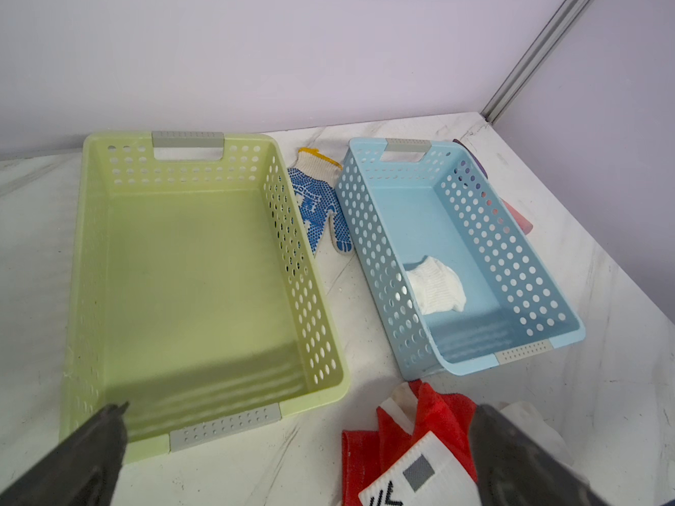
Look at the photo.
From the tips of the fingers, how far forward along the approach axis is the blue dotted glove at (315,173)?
Approximately 44 centimeters
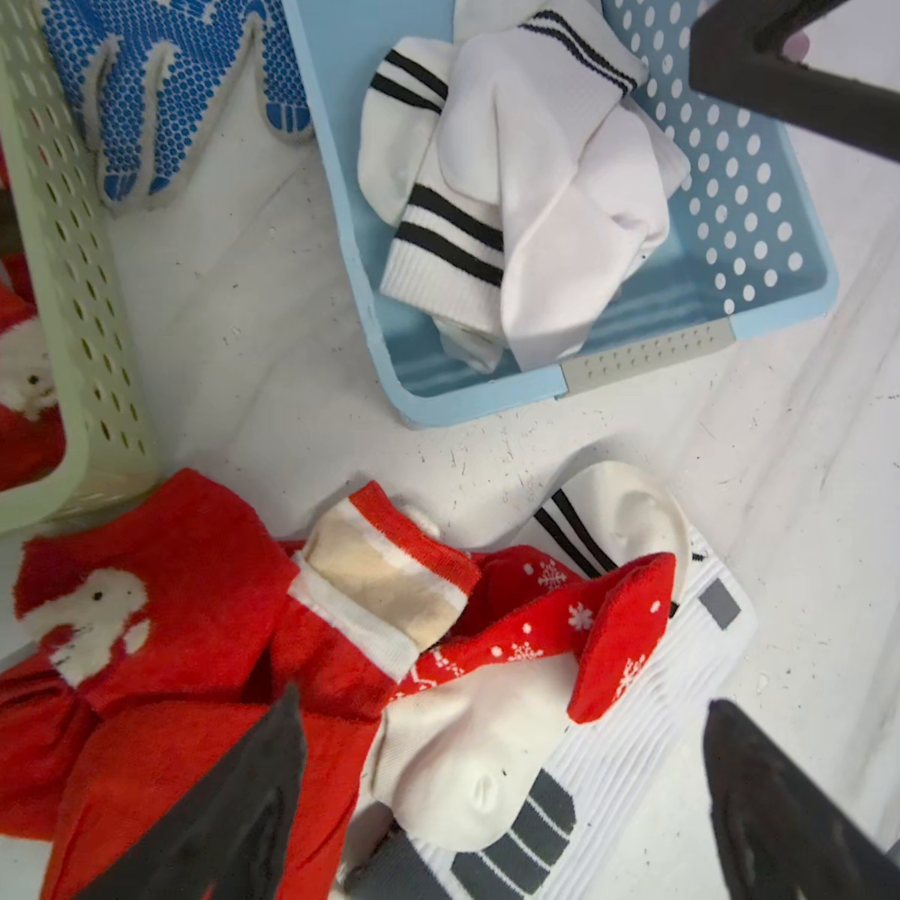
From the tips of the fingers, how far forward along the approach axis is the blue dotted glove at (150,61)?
Approximately 23 centimeters
